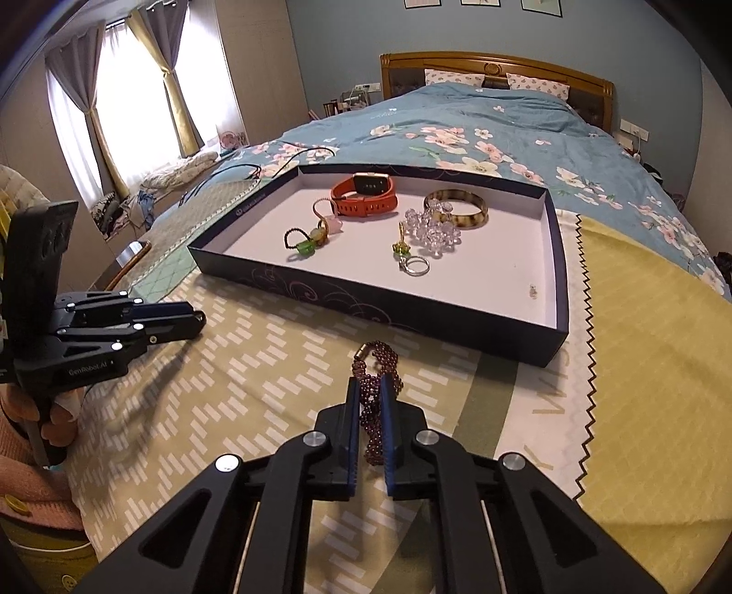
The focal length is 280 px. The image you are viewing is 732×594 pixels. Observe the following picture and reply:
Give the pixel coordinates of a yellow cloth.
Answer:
(641, 320)

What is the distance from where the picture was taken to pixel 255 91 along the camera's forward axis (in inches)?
68.49

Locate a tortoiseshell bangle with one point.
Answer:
(458, 208)

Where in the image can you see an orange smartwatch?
(366, 194)

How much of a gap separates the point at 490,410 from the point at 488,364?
0.027 m

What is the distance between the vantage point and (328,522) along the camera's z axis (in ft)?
0.327

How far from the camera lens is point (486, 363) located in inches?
5.63

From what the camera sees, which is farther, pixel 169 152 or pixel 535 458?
pixel 169 152

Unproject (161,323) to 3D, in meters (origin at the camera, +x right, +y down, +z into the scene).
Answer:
(-0.145, 0.005, 0.158)

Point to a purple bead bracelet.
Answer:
(378, 366)

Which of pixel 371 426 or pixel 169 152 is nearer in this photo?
pixel 371 426

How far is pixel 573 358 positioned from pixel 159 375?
280mm

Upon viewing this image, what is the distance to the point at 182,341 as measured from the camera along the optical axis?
0.185 m

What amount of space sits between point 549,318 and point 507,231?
10.3 cm

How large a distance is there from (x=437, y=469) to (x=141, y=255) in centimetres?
44.4

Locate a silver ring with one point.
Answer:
(417, 266)

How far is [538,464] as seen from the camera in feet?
0.330

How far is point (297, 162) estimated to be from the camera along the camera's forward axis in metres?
0.771

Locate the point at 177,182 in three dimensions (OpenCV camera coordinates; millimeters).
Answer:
(-1424, -1003, 1568)

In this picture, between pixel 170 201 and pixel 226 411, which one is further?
pixel 170 201

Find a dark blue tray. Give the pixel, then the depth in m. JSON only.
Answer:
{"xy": [366, 306], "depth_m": 0.163}

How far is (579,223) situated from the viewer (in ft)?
0.691

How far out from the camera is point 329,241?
23.9 centimetres
